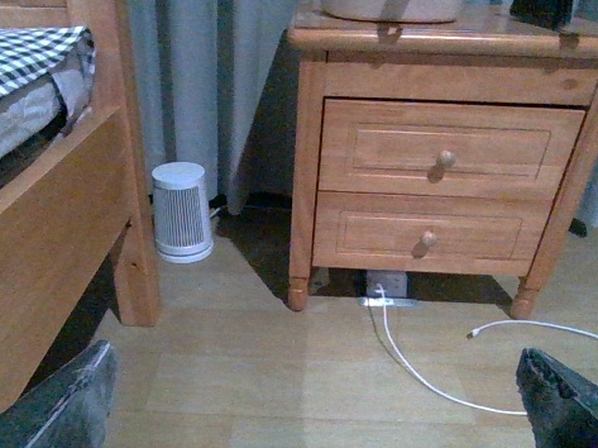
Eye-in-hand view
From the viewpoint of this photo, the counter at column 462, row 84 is 29 inches away.
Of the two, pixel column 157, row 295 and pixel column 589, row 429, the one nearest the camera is pixel column 589, row 429.
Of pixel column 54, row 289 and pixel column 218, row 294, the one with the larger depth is pixel column 218, row 294.
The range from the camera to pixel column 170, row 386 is 30 inches.
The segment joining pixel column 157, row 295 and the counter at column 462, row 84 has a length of 24 inches.
